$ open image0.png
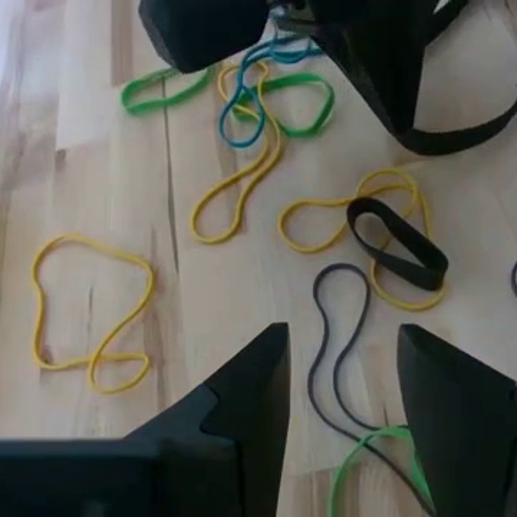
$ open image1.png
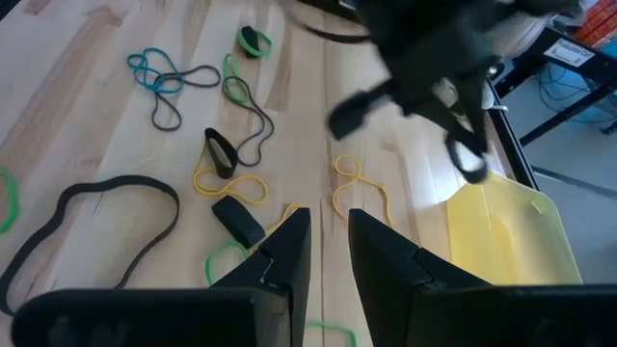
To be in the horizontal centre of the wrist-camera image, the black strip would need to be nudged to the right.
